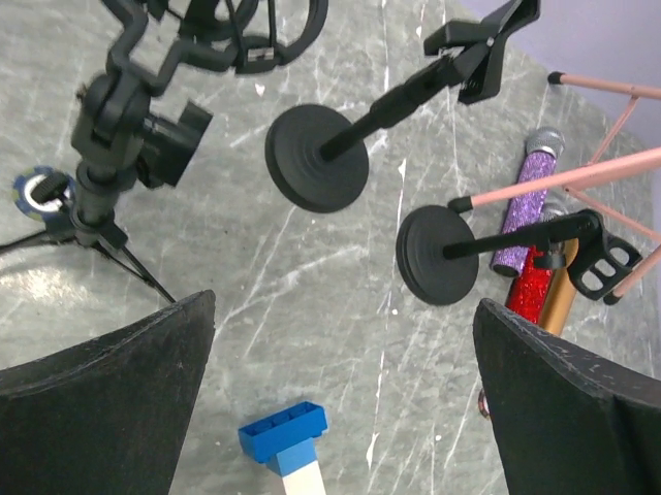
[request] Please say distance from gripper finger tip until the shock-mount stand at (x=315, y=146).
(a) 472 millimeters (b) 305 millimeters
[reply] (b) 305 millimeters
